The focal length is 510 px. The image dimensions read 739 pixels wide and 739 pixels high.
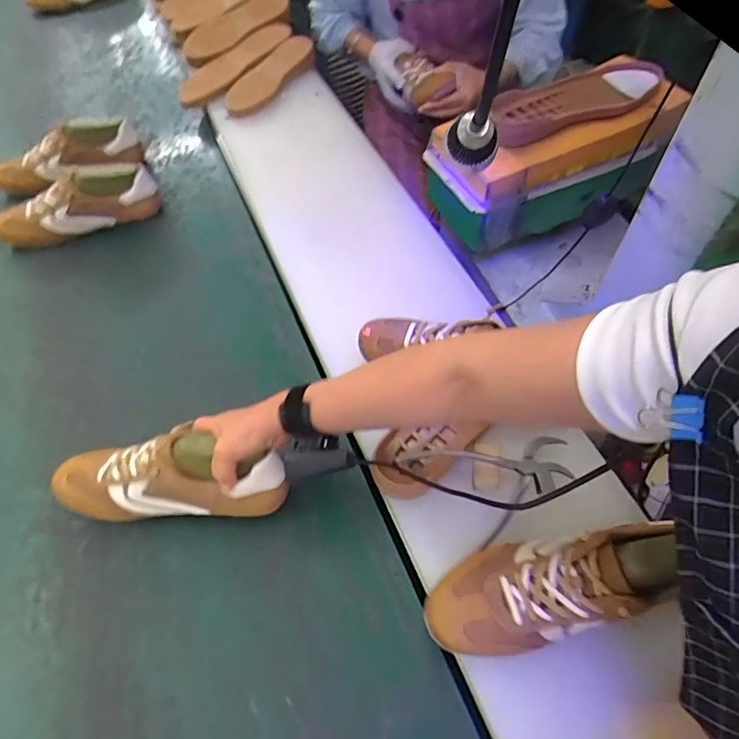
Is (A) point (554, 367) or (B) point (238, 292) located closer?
(A) point (554, 367)

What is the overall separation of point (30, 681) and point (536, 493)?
57.4 cm

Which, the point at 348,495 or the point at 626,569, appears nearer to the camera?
the point at 626,569

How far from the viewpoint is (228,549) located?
23.23 inches

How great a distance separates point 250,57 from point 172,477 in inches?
41.83

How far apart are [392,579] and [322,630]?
0.313ft

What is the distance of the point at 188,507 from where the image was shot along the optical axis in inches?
22.58

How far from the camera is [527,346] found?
0.394m

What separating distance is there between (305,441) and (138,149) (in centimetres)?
85.5

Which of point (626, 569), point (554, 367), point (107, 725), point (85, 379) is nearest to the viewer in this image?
point (554, 367)

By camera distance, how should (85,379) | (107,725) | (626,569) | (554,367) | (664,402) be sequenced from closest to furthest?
1. (664,402)
2. (554,367)
3. (626,569)
4. (107,725)
5. (85,379)

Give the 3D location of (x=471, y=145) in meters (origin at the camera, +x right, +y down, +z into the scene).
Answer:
(0.085, -0.188, 0.425)

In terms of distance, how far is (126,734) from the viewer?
49.7 cm

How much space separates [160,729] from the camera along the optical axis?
1.656 ft

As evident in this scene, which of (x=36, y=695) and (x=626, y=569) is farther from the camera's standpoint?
(x=36, y=695)

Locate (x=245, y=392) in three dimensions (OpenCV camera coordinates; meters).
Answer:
(-0.178, 0.033, 0.729)

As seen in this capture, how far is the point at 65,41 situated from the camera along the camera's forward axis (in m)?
1.381

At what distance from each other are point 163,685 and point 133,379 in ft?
1.349

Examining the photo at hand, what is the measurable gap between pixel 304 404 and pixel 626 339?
11.91 inches

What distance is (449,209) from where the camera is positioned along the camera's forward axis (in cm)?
84.0

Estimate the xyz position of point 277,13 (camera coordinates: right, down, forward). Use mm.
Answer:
(-217, -838, 1193)

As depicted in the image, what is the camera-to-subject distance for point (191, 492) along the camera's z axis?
0.555 m

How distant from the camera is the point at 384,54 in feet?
3.641
